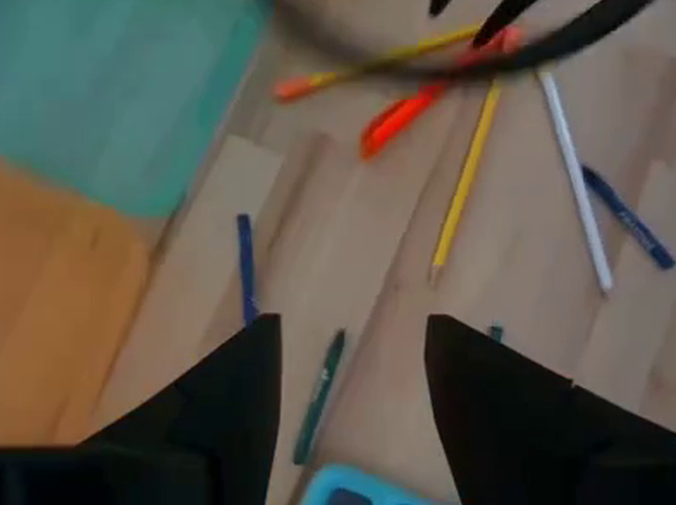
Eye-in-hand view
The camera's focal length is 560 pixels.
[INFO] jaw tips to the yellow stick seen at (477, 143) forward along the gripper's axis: 28.4 cm.
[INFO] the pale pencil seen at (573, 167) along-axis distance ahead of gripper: 27.7 cm.
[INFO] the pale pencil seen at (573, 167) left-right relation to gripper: Right.
